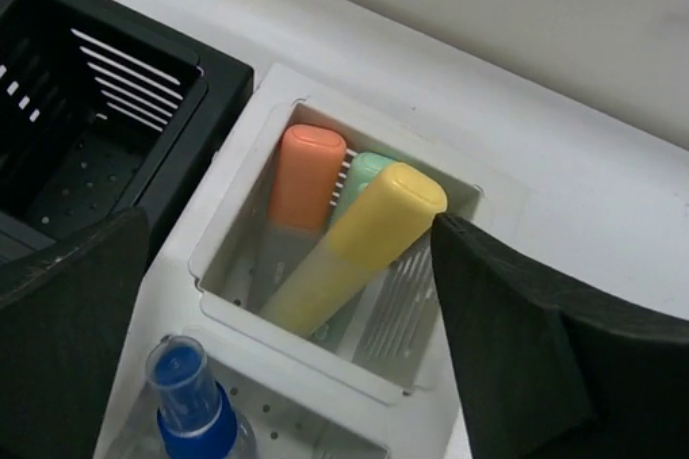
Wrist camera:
### If a pointer moved straight across the picture from right to left, would it pass the orange-capped @ (309, 176) before the blue-capped marker @ (192, 402)? Format: JSON
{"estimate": "yes"}

### Someone meant to say 'the right one' of the blue-capped marker @ (192, 402) and the orange-capped @ (309, 176), as the camera sees them, but said 'the left one' by mistake. Which did they intend, the orange-capped @ (309, 176) or the blue-capped marker @ (192, 402)? Format: JSON
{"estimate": "the orange-capped"}

